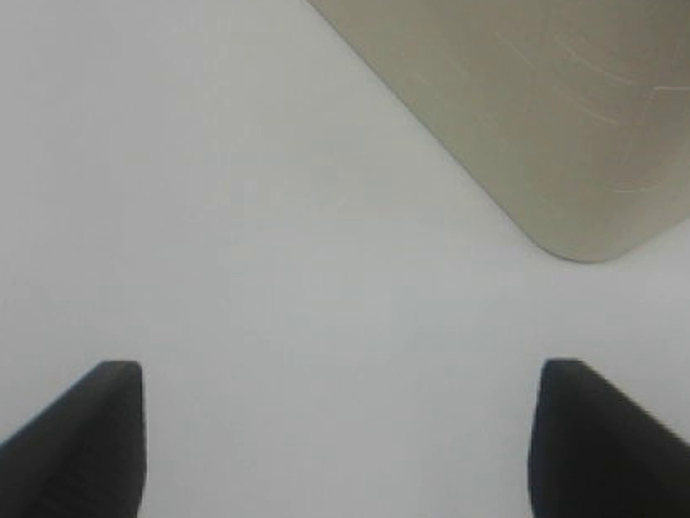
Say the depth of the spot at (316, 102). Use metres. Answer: 0.497 metres
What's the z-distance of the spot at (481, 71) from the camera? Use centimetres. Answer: 39.1 centimetres
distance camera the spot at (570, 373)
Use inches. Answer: 4.5 inches
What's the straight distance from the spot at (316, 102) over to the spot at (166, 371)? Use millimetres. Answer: 193 millimetres
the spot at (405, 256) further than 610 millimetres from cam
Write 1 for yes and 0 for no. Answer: 0
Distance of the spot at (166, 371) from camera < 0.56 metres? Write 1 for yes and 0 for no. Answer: 1
